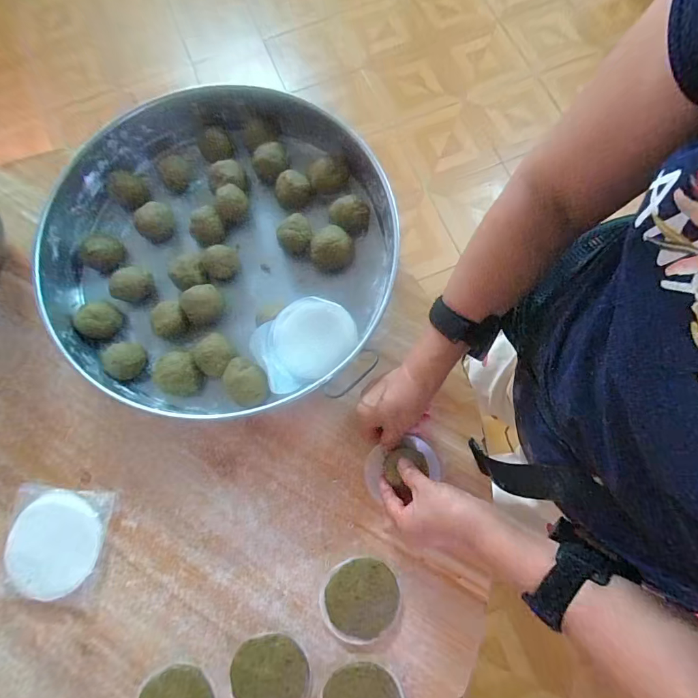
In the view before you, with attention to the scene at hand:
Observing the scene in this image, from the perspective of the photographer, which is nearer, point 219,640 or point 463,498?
point 463,498

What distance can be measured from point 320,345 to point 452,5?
204.1 centimetres

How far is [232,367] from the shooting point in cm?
46.6

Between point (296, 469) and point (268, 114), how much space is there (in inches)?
19.13

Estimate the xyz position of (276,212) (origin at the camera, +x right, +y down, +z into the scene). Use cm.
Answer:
(-10.2, -19.1, 54.9)

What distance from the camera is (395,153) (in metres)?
1.56

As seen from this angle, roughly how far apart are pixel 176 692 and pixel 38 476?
0.29 meters

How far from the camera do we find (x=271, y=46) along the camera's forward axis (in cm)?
165.4

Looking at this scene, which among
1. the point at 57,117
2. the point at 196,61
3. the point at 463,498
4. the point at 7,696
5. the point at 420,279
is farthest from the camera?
the point at 196,61

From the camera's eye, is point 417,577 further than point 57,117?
No

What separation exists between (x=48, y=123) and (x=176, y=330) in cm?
174.9

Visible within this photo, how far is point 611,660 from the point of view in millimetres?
255

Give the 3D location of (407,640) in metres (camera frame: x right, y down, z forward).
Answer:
(0.065, 0.320, 0.431)

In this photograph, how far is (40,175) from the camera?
576mm

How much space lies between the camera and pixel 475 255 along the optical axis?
0.34 m

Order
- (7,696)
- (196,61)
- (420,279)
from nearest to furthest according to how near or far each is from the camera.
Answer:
(7,696), (420,279), (196,61)

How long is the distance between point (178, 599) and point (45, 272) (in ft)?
1.40

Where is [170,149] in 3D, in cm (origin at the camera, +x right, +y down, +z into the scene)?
(-26.0, -29.0, 57.0)

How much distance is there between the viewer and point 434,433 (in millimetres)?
480

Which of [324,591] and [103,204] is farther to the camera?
[103,204]

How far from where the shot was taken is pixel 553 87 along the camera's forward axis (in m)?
1.61

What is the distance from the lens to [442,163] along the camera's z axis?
1.55 metres

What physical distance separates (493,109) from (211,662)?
1898 mm
